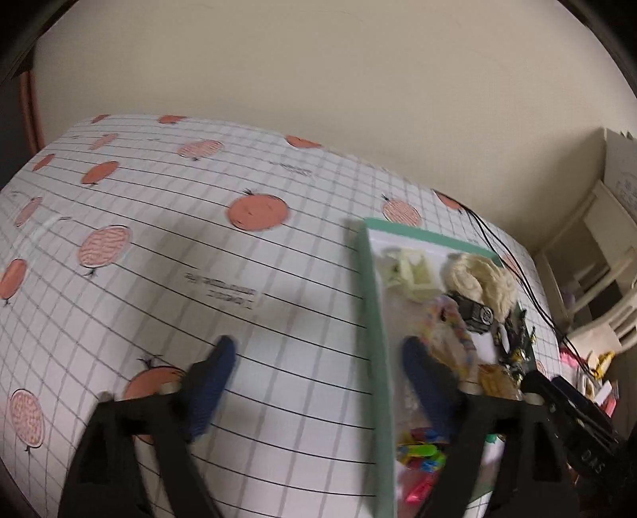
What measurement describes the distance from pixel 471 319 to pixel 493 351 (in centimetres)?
7.6

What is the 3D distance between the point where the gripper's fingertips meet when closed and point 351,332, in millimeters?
84

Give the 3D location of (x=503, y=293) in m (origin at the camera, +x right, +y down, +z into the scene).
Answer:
(0.217, 0.023, 0.224)

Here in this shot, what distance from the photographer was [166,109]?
36.9 cm

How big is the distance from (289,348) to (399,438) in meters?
0.120

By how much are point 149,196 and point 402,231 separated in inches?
12.25

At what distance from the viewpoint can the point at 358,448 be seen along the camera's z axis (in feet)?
0.495

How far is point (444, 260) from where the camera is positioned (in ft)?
0.954

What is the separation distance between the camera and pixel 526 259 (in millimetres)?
391

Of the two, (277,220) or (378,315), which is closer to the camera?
(378,315)

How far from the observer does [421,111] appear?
1.094 feet

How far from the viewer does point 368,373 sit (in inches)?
7.47

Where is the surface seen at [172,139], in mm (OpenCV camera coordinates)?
(-251, -233, 321)

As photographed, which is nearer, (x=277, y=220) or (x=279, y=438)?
(x=279, y=438)

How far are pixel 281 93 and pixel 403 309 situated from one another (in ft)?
1.335

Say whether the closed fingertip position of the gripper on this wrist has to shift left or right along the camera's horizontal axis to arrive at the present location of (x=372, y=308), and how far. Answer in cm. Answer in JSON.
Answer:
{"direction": "right", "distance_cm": 4.7}

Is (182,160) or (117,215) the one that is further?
(182,160)

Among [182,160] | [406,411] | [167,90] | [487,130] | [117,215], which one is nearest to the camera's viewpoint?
[406,411]

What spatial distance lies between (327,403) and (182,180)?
303mm

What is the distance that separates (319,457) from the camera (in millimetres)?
142

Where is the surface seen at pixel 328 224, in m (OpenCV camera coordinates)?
(0.013, -0.057, 0.278)

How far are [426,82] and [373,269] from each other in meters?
0.361

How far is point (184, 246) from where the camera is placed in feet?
0.705

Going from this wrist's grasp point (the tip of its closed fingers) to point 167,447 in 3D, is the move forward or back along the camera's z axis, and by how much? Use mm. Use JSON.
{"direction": "back", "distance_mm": 86}

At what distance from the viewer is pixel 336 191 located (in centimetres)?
32.1

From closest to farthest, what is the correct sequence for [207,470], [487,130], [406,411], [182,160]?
[207,470] → [406,411] → [182,160] → [487,130]

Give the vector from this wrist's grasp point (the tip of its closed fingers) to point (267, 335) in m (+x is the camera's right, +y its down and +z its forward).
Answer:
(-0.040, 0.014, 0.058)
